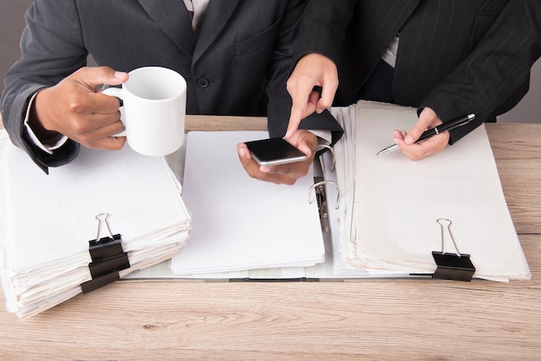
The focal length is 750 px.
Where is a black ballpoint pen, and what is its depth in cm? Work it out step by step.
Location: (436, 130)
Edge pixels: (378, 154), (474, 116)
Size in the image = √((474 − 378)² + (154 − 116)²) = 103 px
Actual size ≈ 14.2 cm
Distance from the camera = focal length × actual size / size in the image = 750 × 14.2 / 103 = 103.4 cm
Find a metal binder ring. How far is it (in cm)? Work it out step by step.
Location: (321, 184)
Edge pixels: (308, 190), (340, 192)
Size in the image = √((340 − 308)² + (192 − 190)²) = 32 px
Actual size ≈ 4.2 cm
Distance from the camera = focal length × actual size / size in the image = 750 × 4.2 / 32 = 98.4 cm
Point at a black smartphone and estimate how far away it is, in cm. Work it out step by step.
Location: (274, 152)
Edge pixels: (248, 148), (305, 155)
Size in the image = √((305 − 248)² + (155 − 148)²) = 57 px
Actual size ≈ 7.4 cm
Distance from the camera = focal length × actual size / size in the image = 750 × 7.4 / 57 = 97.4 cm
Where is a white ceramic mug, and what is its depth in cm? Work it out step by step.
Location: (153, 110)
Edge pixels: (149, 66), (157, 155)
Size in the image = √((157 − 149)² + (155 − 66)²) = 89 px
Actual size ≈ 10.2 cm
Distance from the camera = focal length × actual size / size in the image = 750 × 10.2 / 89 = 86.0 cm
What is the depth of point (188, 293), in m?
0.913
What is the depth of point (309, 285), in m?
0.930
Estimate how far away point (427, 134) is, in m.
1.020
